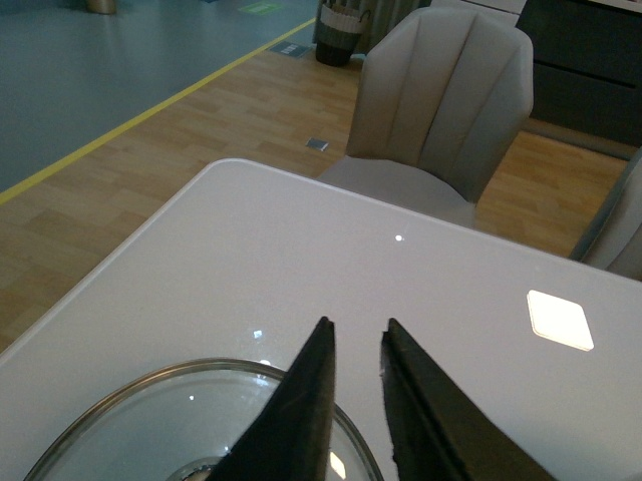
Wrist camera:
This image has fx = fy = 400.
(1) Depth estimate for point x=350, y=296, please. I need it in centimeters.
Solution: 43.9 cm.
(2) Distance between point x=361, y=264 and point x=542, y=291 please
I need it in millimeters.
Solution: 233 mm.
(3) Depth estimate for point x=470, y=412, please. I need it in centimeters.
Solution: 6.8 cm.
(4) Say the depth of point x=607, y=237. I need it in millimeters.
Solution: 836 mm.
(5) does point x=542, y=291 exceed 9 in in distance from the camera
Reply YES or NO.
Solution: YES.
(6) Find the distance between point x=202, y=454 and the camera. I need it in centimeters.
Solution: 28.5 cm.
